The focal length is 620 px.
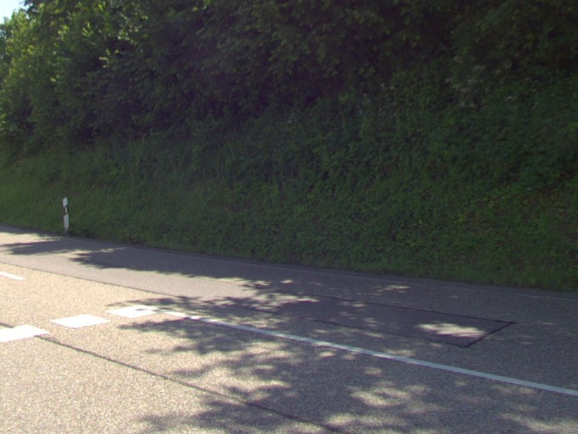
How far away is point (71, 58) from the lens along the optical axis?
2018 cm

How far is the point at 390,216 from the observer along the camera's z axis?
12.0 metres

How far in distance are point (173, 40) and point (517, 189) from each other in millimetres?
9659

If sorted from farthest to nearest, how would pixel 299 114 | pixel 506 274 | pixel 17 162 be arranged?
pixel 17 162 → pixel 299 114 → pixel 506 274

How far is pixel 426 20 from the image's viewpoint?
48.6 feet

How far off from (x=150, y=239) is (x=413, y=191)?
224 inches

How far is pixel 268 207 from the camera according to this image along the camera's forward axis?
13652 millimetres

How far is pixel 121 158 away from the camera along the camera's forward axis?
19.0 m

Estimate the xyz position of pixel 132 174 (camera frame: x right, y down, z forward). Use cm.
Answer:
(-465, -122, 1801)

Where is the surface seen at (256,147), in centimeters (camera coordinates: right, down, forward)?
(-80, -164, 1524)

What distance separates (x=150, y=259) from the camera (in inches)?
413

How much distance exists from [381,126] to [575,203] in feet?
12.8

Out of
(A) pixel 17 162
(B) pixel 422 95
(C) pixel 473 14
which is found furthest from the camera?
(A) pixel 17 162

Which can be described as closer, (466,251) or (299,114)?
(466,251)

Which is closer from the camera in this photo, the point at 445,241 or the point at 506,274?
the point at 506,274

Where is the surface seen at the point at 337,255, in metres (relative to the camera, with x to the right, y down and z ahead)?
(0.79, 0.64, 11.29)

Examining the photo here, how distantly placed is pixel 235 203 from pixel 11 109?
71.2 ft

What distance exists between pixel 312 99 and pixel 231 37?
2.73 meters

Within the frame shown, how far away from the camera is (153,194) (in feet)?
55.0

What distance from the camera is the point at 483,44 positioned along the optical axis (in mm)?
13752

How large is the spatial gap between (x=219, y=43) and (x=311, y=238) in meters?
6.42

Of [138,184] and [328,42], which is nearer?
[328,42]

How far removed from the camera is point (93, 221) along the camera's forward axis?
17.5 meters
